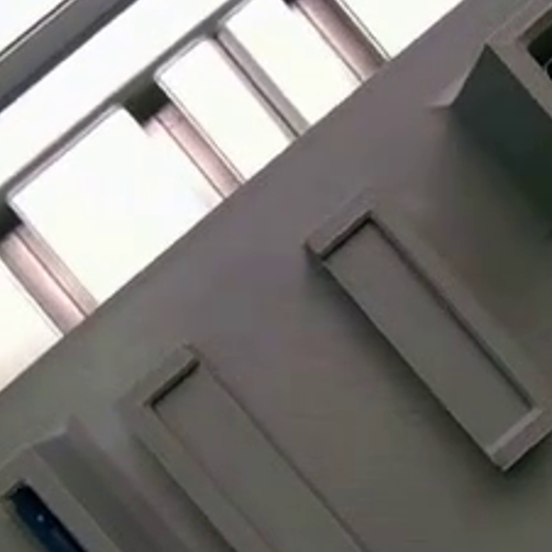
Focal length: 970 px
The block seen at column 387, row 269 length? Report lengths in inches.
2.3 in
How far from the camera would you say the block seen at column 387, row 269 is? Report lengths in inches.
7.3 in
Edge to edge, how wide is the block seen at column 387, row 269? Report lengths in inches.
0.7 in
